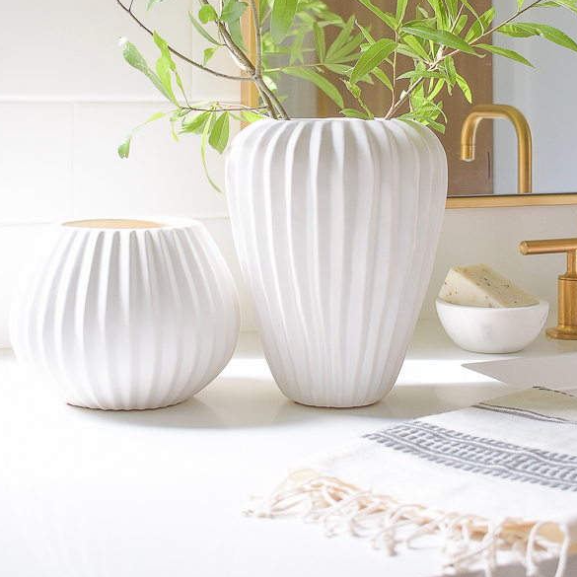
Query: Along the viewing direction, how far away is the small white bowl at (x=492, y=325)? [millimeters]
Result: 1361 mm
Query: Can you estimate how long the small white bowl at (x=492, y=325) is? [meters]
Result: 0.097 m
